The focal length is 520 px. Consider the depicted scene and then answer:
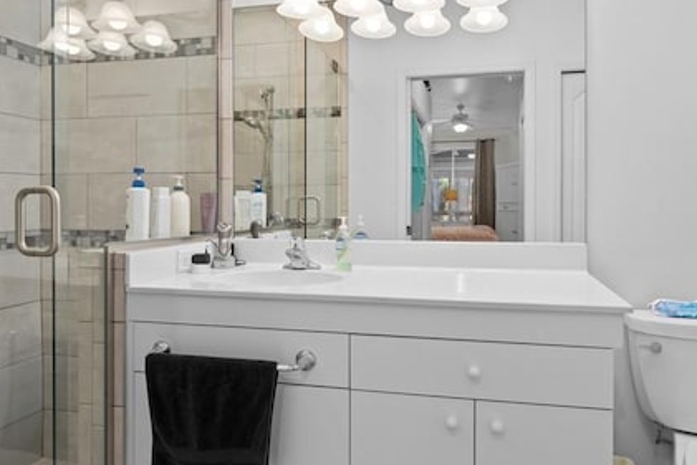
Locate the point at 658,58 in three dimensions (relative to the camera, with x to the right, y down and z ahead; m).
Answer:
(1.01, -0.57, 1.56)

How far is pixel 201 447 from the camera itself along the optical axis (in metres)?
1.37

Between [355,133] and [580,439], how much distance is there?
1.20 meters

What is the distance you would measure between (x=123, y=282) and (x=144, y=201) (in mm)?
332

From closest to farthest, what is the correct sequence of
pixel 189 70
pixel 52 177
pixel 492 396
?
1. pixel 492 396
2. pixel 52 177
3. pixel 189 70

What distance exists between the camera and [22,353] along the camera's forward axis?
1.42 meters

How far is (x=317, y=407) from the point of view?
1.33 m

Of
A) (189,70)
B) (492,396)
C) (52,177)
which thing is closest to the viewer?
(492,396)

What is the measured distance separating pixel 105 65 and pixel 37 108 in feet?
0.91

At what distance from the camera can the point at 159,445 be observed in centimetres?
142

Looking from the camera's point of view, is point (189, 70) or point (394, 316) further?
point (189, 70)

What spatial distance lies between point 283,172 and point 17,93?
32.5 inches

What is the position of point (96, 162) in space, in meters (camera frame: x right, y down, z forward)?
(-0.75, -0.21, 1.64)

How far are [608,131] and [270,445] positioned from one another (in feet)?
4.56

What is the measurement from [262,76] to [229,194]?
46cm

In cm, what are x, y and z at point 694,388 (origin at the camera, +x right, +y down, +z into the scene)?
(98, 44, 139)

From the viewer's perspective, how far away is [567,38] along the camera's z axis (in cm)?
162

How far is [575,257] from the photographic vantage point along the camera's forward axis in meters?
1.63

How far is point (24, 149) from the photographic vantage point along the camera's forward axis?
4.76ft

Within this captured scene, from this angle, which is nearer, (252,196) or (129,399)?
(129,399)

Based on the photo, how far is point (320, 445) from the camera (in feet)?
4.37

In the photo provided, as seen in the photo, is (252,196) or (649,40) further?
(252,196)

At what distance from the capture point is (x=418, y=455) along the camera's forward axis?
1.26m
